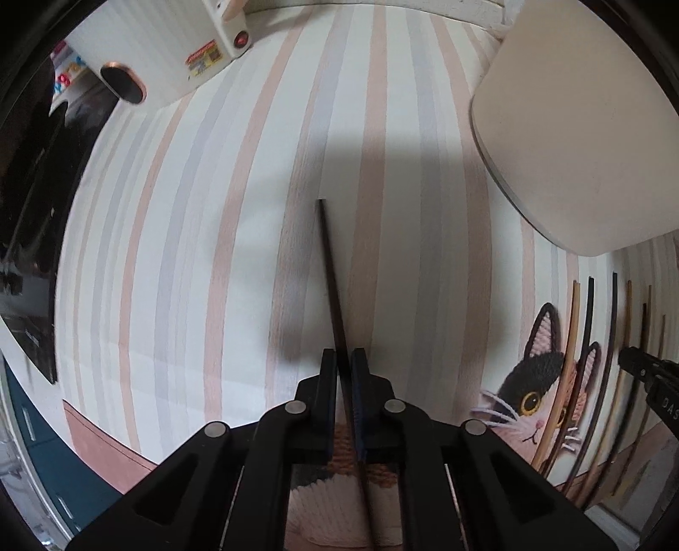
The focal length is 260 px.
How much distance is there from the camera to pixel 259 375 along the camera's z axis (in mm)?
146

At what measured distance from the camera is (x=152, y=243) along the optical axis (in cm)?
15.6

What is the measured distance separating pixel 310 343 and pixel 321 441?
81 mm

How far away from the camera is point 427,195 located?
150 mm

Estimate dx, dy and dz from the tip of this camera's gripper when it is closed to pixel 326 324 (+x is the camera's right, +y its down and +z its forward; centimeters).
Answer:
(-0.9, -1.4, 1.6)

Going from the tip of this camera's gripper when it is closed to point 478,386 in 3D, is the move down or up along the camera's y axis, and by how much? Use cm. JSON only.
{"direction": "down", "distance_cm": 2.8}

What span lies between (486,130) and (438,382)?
18.2 cm

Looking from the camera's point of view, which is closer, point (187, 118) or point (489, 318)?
point (489, 318)

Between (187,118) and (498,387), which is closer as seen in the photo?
(498,387)

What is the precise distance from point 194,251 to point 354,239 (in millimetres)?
107

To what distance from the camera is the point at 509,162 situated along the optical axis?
0.14 m

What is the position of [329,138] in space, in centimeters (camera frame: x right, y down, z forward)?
(-0.9, -10.1, 15.6)

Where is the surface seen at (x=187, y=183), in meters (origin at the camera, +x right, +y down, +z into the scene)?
(-0.115, -0.078, 0.158)

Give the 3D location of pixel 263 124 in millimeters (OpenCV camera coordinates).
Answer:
(-59, -121, 159)

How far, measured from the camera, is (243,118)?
0.528ft

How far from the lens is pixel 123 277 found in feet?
0.51

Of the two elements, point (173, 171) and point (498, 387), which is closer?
point (498, 387)

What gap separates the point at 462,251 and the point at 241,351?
0.15m

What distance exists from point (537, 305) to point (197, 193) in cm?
25.1

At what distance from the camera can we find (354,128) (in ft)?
0.51

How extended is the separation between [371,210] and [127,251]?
0.19 m

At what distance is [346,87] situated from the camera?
16.0cm

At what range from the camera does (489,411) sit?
13.8 cm

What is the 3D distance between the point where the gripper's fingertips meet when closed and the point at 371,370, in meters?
0.03

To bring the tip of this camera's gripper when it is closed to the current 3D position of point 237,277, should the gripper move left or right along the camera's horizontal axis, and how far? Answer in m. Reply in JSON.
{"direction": "left", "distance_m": 0.064}
